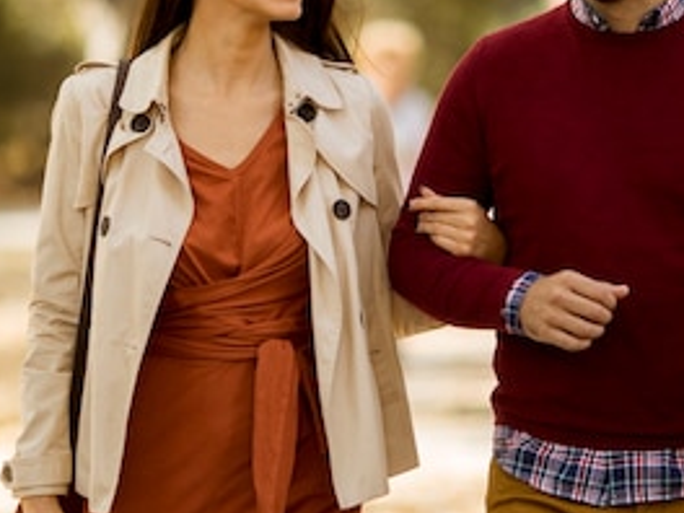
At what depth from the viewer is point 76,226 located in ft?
16.2

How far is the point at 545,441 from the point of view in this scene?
4.72 metres

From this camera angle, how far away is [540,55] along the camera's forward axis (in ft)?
15.5

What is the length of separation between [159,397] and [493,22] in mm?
34746

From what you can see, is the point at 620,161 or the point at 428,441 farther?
the point at 428,441

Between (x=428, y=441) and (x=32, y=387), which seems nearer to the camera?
(x=32, y=387)

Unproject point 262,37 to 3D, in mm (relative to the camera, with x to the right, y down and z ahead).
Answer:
(-140, -388, 5028)

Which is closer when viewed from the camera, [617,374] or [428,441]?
[617,374]

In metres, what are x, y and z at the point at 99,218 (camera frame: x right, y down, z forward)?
(-0.42, -0.06, 4.89)

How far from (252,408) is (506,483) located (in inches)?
17.6

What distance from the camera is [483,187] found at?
4857 mm

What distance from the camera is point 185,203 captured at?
4833 mm

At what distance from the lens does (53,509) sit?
493cm

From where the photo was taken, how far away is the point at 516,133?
15.5 ft

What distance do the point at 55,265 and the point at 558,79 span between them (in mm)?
937

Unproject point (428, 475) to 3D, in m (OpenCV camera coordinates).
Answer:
(0.39, 0.98, 12.80)

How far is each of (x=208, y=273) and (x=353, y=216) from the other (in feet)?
0.92

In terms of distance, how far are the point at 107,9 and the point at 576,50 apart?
16.5 m

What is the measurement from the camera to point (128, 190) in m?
4.87

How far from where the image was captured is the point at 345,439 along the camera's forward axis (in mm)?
4853

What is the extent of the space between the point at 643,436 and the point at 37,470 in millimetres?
1065
